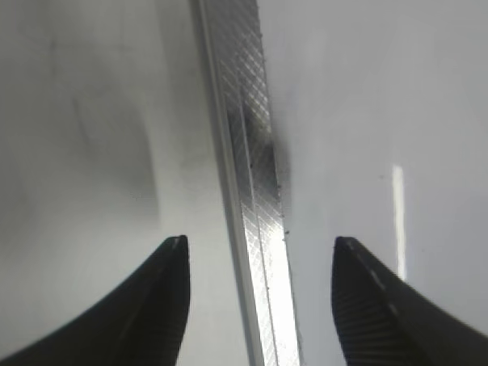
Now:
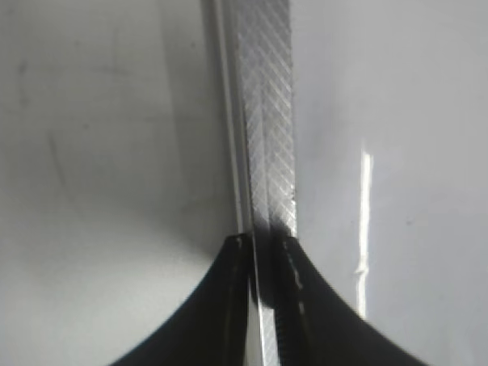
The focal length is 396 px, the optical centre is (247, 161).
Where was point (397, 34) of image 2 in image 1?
[357, 18]
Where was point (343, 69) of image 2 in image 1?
[312, 47]
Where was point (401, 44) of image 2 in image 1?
[361, 27]
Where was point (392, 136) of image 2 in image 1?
[360, 105]
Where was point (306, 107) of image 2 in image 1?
[283, 78]
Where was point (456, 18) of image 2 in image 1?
[409, 5]
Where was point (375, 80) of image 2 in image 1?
[341, 56]
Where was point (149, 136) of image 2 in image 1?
[156, 102]
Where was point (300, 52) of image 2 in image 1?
[275, 33]
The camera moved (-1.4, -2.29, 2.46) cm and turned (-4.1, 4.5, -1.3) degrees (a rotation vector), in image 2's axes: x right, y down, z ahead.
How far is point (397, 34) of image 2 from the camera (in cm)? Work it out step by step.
In image 1: (357, 18)
Lens distortion: small
Without the rotation = (357, 18) rotated by (4.1, -4.5, 1.3) degrees = (330, -10)
Disparity in x = 330 - 397 = -67 px
Pixels from centre = 330 - 247 = 83 px
Depth = (focal length * move right - pixels from centre * move ahead) / disparity = (396 * (-1.4) - 83 * 2.46) / (-67) = (-554.4 - 204.18) / (-67) = -758.58 / (-67) = 11.3 cm
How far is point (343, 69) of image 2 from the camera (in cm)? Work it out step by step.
In image 1: (312, 47)
Lens distortion: small
Without the rotation = (312, 47) rotated by (4.1, -4.5, 1.3) degrees = (284, 18)
Disparity in x = 284 - 343 = -59 px
Pixels from centre = 284 - 247 = 37 px
Depth = (focal length * move right - pixels from centre * move ahead) / disparity = (396 * (-1.4) - 37 * 2.46) / (-59) = (-554.4 - 91.02) / (-59) = -645.42 / (-59) = 10.9 cm
